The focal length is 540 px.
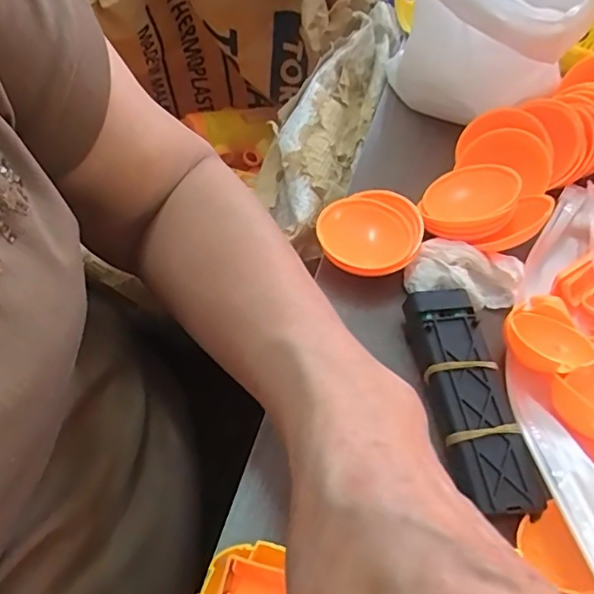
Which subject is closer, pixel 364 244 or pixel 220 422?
pixel 364 244

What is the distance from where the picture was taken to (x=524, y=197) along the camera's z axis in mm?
335

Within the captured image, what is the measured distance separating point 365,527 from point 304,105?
13.31 inches

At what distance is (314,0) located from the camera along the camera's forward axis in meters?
0.51

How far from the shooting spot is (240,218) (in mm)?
250

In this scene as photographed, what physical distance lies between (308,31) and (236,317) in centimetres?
39.4

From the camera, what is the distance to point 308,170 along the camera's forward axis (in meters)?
0.37

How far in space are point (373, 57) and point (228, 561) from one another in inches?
16.59

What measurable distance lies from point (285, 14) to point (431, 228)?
0.36 meters

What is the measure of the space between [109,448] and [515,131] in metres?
0.30

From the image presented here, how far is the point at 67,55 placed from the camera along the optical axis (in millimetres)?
203

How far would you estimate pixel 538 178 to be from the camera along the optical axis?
33.3 cm

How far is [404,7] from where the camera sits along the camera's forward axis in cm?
50.8

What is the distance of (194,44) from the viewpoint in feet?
2.20

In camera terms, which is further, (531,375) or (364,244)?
(364,244)

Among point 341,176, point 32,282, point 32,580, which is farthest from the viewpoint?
point 341,176

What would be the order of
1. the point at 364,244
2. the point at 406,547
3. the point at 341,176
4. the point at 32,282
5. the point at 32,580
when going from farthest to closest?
the point at 341,176
the point at 364,244
the point at 32,580
the point at 32,282
the point at 406,547

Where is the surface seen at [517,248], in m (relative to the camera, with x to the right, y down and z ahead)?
(0.124, -0.028, 0.312)

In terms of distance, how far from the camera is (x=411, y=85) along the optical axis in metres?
0.40

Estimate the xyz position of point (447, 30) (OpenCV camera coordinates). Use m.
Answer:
(0.102, -0.181, 0.364)

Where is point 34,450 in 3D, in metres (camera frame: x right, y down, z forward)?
(-0.098, 0.057, 0.198)

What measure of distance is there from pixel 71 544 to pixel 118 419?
0.06m

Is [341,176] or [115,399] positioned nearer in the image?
[115,399]
